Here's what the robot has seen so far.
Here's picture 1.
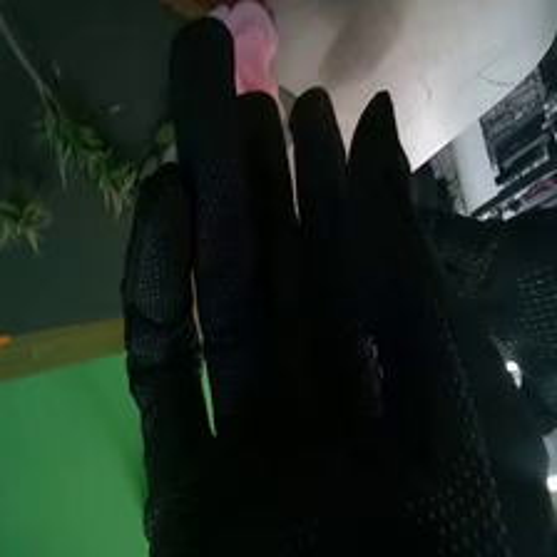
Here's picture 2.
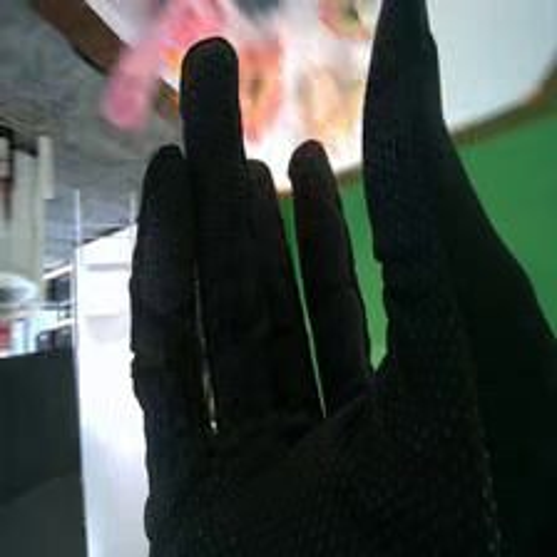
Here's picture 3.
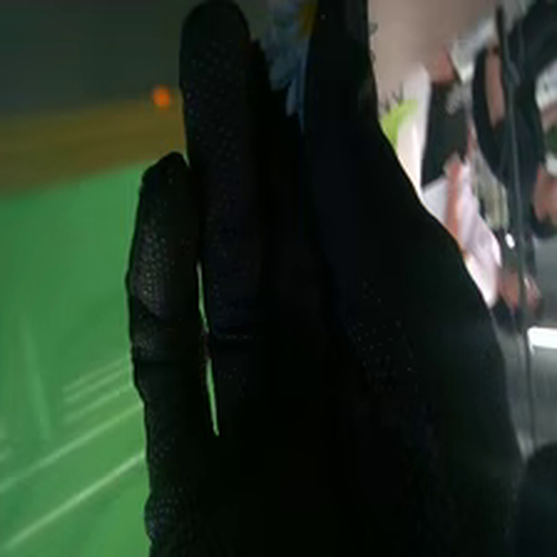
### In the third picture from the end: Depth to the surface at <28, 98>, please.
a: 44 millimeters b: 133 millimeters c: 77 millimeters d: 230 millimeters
b

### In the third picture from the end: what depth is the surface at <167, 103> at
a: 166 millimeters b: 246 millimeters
a

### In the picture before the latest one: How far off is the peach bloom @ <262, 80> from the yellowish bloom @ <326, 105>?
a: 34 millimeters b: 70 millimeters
b

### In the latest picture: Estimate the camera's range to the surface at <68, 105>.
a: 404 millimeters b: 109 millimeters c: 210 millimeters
c

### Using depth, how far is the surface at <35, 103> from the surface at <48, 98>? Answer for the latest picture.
9 millimeters

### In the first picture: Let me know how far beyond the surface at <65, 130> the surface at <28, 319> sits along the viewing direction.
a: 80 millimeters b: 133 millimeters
b

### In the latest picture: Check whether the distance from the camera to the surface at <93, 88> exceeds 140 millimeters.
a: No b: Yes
b

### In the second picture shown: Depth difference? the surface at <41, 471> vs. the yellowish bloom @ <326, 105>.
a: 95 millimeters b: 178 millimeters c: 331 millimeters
c

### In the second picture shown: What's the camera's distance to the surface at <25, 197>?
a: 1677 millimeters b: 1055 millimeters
a

